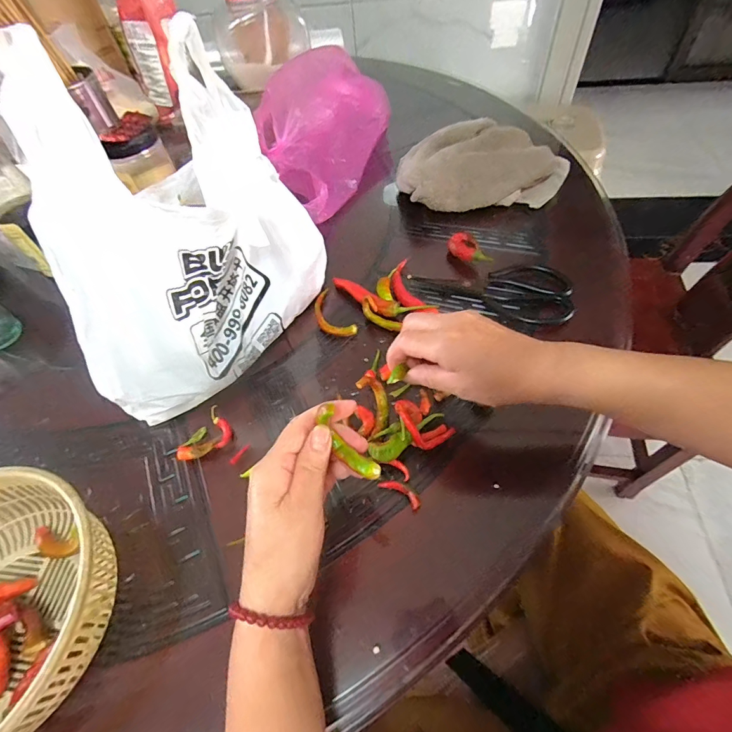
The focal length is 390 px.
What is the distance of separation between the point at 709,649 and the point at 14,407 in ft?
2.87

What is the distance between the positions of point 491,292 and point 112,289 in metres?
0.38

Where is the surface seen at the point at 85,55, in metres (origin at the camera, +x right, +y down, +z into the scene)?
(-0.515, -0.571, 0.726)

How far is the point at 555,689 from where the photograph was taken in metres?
0.41

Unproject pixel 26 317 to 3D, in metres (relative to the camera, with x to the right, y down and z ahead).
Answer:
(-0.530, -0.076, 0.616)

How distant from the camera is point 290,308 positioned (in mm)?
448

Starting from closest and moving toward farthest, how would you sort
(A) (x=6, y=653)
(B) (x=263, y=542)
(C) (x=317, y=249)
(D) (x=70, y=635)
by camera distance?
(B) (x=263, y=542)
(D) (x=70, y=635)
(A) (x=6, y=653)
(C) (x=317, y=249)

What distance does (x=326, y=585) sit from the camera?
0.32 m

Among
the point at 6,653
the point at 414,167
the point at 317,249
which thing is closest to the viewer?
the point at 6,653

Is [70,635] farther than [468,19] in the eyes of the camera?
No

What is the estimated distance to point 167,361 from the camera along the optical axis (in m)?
0.35

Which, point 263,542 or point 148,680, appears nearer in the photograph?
point 263,542

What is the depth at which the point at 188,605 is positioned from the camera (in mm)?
325

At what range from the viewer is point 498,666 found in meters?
0.49

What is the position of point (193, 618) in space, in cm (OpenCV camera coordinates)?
(-14.1, 20.5, 32.1)

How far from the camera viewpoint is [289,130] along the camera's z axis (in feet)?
1.88

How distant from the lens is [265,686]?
0.22 m

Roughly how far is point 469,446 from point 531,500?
0.270 ft

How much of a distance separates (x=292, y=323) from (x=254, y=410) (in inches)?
4.47

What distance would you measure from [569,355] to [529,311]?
18.9 cm

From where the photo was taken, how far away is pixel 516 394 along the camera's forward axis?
0.904 ft

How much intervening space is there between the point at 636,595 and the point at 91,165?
648mm

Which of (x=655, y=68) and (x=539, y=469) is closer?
(x=539, y=469)
